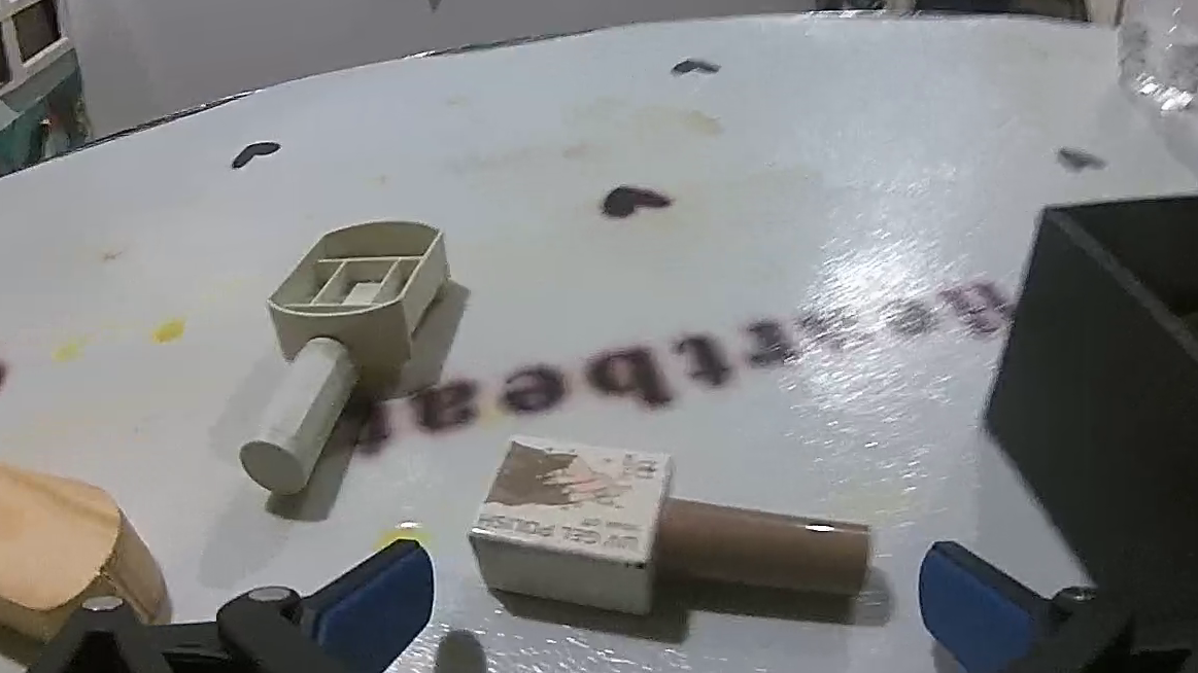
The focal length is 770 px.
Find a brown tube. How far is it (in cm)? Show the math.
Pixel: (704, 541)
Opposite edges: (658, 534), (868, 564)
Size in pixels = sqrt((868 - 658)^2 + (564 - 534)^2) = 212 px
Physical size: about 4.5 cm
Depth = focal length * physical size / size in pixels = 770 * 4.5 / 212 = 16.3 cm
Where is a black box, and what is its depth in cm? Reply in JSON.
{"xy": [1116, 406], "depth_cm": 14.7}
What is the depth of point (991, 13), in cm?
103.5
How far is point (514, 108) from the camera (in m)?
0.383
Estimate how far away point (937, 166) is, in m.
0.330
